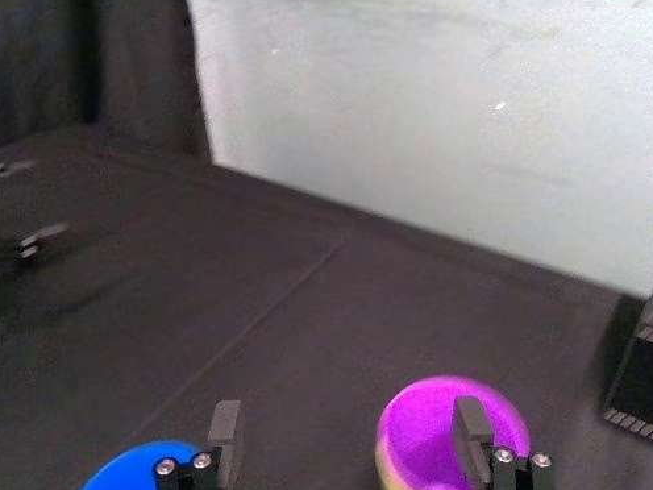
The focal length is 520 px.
- I'd like to know the distance between the purple cup @ (431, 431) and the spot at pixel (548, 41). Answer in inches. Return JSON.
- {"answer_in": 21.4}
- Camera-to-purple cup @ (431, 431) range (inches)? Return JSON.
- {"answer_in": 10.3}
- Range to the spot at pixel (548, 41) (inches)? Return JSON.
- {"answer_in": 24.7}
- Find the real distance, not the image one, between the spot at pixel (62, 424) and the spot at pixel (412, 133). Answer in inches. Return JSON.
- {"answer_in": 24.6}
- Does the spot at pixel (62, 424) or the spot at pixel (412, 133) sit farther from the camera? Return JSON.
- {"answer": "spot at pixel (412, 133)"}
- Kindly provide the distance between the spot at pixel (295, 102) and the spot at pixel (263, 406). Answer in inches. Return JSON.
- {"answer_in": 26.0}
- From where this photo was taken, how far away is the spot at pixel (400, 323) (inches)? Return JSON.
- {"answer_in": 16.9}
- What distance separates the spot at pixel (466, 362) from the camera (inches)? Return JSON.
- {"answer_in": 15.4}
